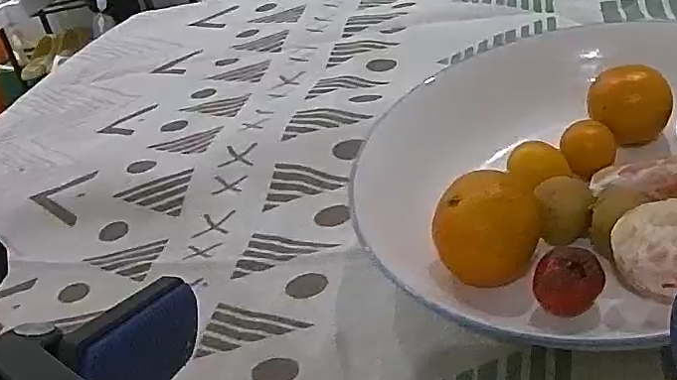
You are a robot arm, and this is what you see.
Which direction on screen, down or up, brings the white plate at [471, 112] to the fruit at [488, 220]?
down
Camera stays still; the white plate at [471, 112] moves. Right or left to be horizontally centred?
left
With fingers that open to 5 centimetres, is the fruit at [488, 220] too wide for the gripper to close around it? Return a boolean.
false
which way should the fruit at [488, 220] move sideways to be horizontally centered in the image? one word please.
left
